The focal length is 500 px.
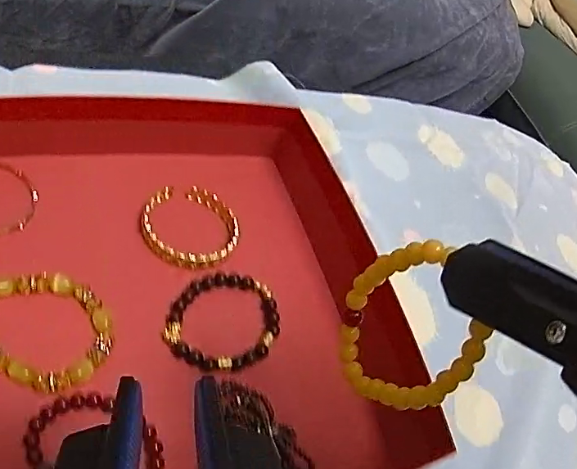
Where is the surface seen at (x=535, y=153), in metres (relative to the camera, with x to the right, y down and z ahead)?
(0.347, -0.111, 0.632)

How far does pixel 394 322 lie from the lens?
0.884ft

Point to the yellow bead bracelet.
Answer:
(402, 334)

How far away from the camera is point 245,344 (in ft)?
0.89

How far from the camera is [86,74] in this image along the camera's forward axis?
0.35 meters

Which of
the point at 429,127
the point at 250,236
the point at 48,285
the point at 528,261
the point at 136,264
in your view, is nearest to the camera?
the point at 528,261

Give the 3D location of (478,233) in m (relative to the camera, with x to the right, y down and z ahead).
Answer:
(0.175, -0.002, 0.439)

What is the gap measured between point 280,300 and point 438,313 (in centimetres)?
12.9

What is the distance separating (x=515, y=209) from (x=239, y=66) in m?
0.58

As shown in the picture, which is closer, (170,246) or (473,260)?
(473,260)

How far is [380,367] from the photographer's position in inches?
10.96

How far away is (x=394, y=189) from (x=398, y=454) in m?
0.23

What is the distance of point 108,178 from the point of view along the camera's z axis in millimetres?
297

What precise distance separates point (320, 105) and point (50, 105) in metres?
0.26

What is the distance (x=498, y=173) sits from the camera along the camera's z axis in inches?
21.04

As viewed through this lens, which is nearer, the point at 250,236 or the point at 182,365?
the point at 182,365

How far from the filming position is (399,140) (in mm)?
474

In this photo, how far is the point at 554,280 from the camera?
112 mm
